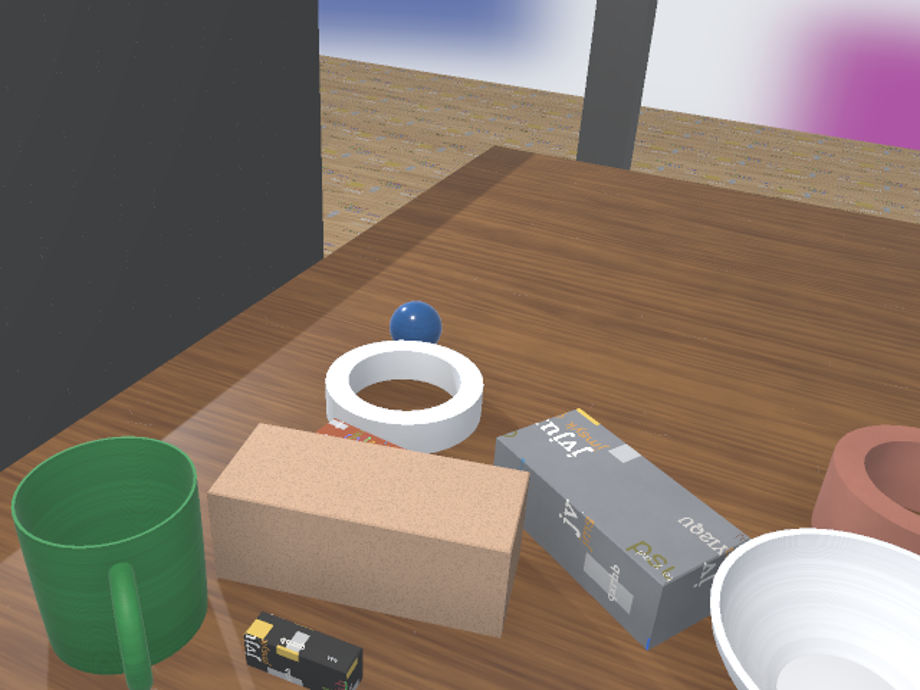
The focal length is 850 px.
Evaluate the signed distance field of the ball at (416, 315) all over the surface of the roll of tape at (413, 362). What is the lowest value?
approximately 0.8 cm
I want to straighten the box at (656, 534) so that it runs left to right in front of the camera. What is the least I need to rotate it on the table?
approximately 56°
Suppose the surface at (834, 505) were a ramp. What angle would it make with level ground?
approximately 90°
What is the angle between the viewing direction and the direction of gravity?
approximately 60°
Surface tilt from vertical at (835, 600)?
approximately 43°
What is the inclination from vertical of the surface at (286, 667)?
approximately 0°
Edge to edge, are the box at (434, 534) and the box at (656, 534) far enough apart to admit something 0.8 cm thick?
yep
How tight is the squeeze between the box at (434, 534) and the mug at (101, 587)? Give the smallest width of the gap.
approximately 0.5 cm
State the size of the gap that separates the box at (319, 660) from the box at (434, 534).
approximately 3.1 cm
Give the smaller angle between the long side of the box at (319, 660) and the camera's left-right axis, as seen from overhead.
approximately 21°
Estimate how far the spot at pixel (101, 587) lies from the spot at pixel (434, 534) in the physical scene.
approximately 14.5 cm
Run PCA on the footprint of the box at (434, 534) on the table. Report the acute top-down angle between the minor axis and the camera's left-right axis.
approximately 80°
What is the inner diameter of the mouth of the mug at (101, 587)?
approximately 7.4 cm
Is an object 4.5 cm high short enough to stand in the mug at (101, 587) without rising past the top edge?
yep
